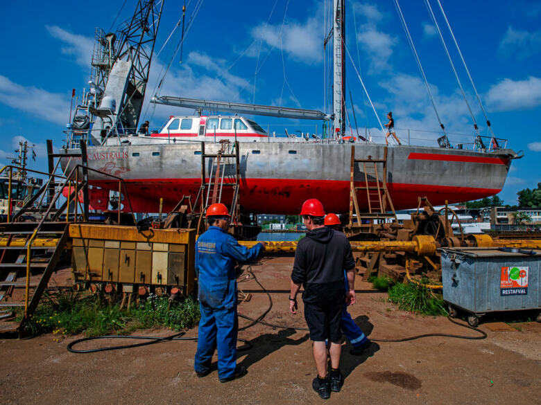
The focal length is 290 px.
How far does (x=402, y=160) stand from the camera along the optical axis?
37.5ft

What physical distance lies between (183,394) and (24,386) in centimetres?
153

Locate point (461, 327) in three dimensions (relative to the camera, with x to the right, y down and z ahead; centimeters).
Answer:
(271, 178, 407)

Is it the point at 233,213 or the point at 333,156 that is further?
the point at 333,156

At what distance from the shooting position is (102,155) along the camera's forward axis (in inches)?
482

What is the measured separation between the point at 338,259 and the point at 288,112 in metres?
12.4

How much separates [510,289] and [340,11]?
1437cm

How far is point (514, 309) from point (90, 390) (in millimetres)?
5330

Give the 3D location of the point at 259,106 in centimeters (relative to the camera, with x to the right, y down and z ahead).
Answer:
(-54, -456, 1366)

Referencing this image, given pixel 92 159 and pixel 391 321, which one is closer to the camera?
pixel 391 321

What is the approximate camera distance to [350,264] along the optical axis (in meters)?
2.91

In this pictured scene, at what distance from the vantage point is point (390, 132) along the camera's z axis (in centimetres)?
1170

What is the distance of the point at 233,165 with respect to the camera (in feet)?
38.0

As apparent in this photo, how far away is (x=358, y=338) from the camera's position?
329cm

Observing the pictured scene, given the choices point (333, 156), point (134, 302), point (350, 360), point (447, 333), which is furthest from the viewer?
point (333, 156)

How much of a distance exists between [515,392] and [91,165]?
46.9 ft

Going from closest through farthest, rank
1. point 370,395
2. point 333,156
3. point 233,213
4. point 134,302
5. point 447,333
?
point 370,395 < point 447,333 < point 134,302 < point 233,213 < point 333,156

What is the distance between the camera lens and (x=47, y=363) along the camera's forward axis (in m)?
3.13

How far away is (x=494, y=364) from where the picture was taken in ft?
9.91

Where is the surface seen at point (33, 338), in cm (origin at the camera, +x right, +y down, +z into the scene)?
(-314, 180, 380)

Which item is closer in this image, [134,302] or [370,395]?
[370,395]

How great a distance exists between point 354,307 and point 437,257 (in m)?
2.19

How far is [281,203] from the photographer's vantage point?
1262 centimetres
